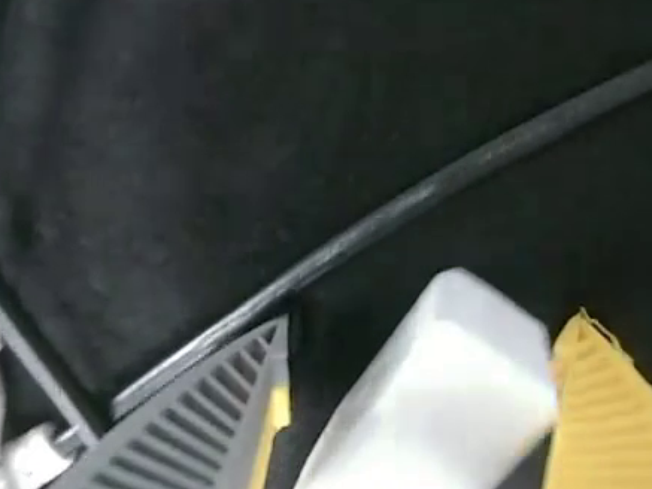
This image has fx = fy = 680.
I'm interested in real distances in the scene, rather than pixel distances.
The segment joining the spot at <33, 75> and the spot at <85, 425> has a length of 6 centimetres.
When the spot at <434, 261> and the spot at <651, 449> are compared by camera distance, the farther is the spot at <434, 261>.
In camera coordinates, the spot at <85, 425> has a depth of 13 centimetres.
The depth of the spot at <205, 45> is 11 centimetres.
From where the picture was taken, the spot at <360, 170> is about 11 centimetres away.
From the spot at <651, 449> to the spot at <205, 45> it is 9 centimetres.
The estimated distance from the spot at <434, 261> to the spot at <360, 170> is 2 centimetres.
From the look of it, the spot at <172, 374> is 13 centimetres from the camera.
